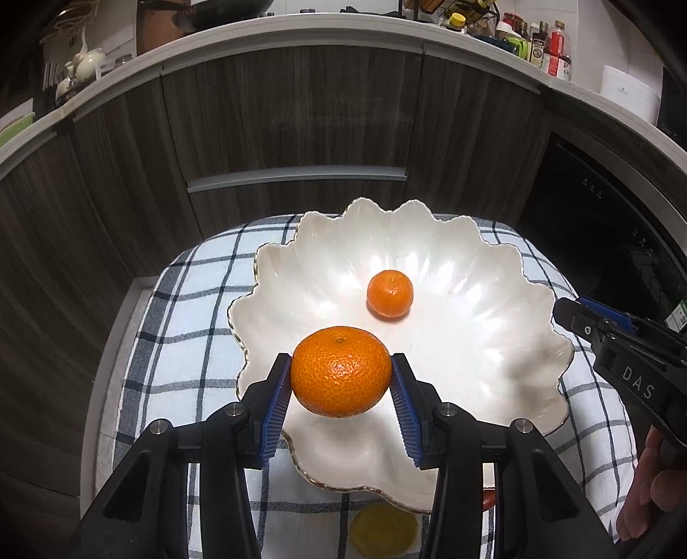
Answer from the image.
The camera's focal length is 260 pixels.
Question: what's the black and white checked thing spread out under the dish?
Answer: a tablecloth

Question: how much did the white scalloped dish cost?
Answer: i can't tell its price from the photo.

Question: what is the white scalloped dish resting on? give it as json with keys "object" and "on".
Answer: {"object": "white scalloped dish", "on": "checked cloth"}

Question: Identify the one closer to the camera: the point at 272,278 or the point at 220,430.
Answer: The point at 220,430

